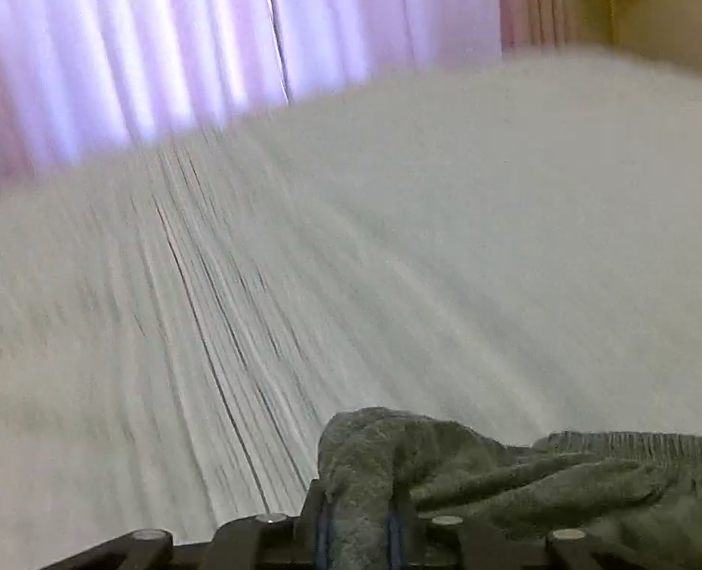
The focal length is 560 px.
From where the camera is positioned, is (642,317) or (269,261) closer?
(642,317)

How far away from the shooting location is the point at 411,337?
306 millimetres

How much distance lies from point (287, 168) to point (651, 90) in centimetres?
62.4

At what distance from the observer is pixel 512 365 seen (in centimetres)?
27.2

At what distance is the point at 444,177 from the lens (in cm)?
52.5

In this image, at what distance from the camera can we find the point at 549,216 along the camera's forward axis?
1.394 ft

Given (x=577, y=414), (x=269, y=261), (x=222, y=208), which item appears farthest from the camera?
(x=222, y=208)

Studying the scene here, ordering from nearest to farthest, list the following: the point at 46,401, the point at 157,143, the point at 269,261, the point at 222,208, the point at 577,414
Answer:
the point at 577,414, the point at 46,401, the point at 269,261, the point at 222,208, the point at 157,143

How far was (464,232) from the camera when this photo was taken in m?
0.412

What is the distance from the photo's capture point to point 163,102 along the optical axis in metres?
1.691

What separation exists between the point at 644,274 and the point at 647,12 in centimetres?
207.2

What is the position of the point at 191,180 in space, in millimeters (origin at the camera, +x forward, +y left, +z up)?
(662, 195, 132)

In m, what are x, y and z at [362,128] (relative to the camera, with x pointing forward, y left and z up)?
(0.739, -0.014, 0.213)

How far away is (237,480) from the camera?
231mm

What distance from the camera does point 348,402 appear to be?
267 millimetres

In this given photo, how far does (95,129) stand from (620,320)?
1.736m

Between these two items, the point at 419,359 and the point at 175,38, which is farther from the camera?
the point at 175,38

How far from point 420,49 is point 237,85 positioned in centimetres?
66.6

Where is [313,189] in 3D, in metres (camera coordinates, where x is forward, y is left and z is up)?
(0.549, 0.037, 0.095)

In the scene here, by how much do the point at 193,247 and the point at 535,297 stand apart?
11.31 inches

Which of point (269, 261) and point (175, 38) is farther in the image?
point (175, 38)

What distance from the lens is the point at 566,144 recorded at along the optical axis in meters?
0.595

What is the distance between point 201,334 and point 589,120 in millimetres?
583
